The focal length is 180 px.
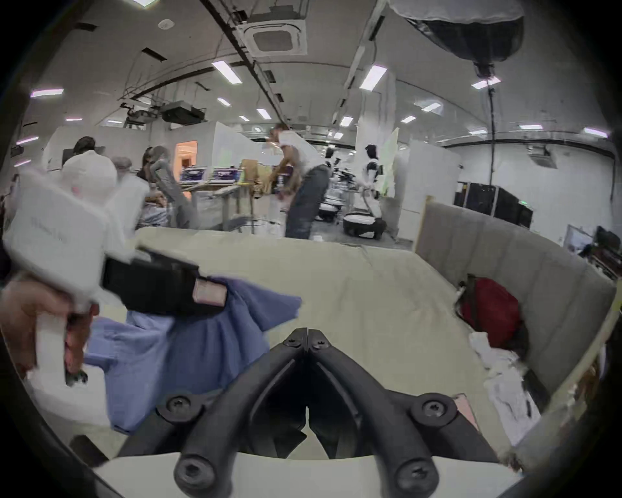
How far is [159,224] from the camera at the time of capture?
1.25 m

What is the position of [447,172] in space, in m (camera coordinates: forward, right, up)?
(2.370, 2.295, 1.288)

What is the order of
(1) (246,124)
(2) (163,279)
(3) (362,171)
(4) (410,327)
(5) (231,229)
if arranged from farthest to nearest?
1. (1) (246,124)
2. (3) (362,171)
3. (5) (231,229)
4. (4) (410,327)
5. (2) (163,279)

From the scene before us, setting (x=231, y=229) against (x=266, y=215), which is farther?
(x=266, y=215)

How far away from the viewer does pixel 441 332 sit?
1.385ft

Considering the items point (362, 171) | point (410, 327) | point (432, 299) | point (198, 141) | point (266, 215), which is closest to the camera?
point (410, 327)

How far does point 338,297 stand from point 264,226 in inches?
108.78

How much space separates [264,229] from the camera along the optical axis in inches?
115.55

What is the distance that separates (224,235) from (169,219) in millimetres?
512

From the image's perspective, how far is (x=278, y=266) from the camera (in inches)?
29.17

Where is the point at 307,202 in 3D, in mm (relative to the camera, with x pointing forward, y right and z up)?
(1592, -32, 410)

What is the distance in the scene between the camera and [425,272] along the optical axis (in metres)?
0.80

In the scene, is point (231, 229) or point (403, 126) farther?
point (403, 126)

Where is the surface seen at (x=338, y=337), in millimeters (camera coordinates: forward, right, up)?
(421, 67, -216)

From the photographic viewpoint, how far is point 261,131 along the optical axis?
6.75m

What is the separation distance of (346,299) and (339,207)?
3.57m

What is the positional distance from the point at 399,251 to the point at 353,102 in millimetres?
6716

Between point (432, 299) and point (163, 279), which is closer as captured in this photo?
point (163, 279)

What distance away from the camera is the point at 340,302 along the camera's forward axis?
1.823 ft

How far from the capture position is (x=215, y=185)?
1662 mm

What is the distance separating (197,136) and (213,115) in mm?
1253

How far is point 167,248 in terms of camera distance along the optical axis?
0.76m

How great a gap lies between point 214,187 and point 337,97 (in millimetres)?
6711
